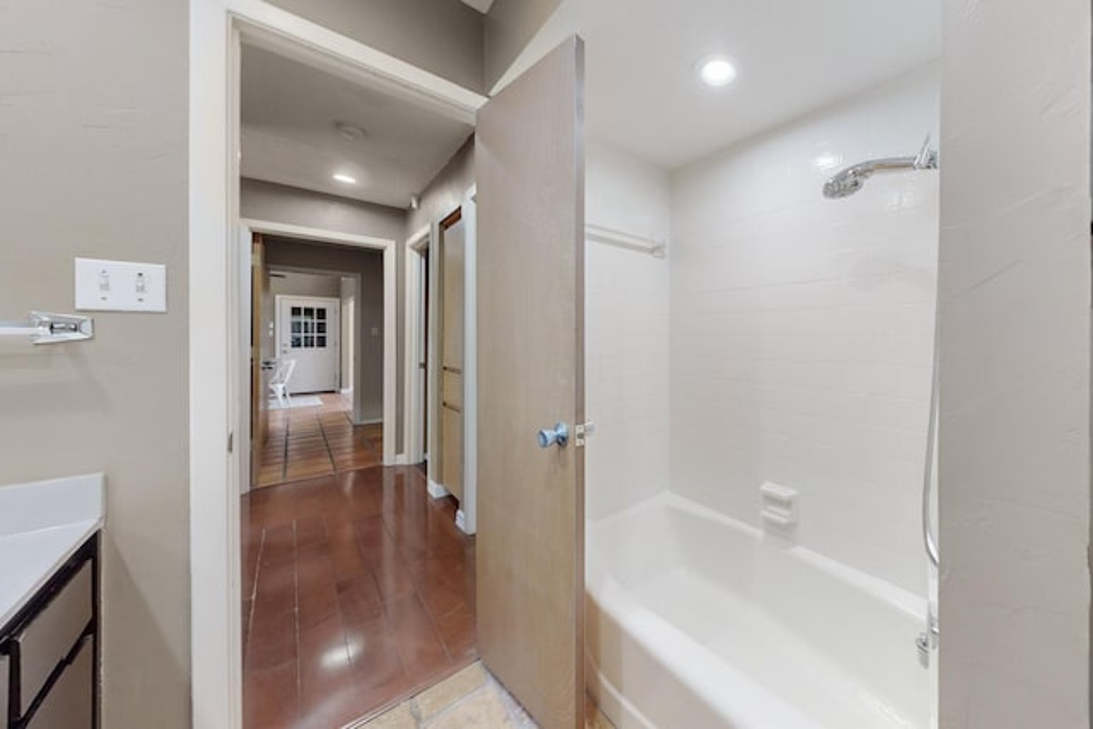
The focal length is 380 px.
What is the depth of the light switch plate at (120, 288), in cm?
89.3
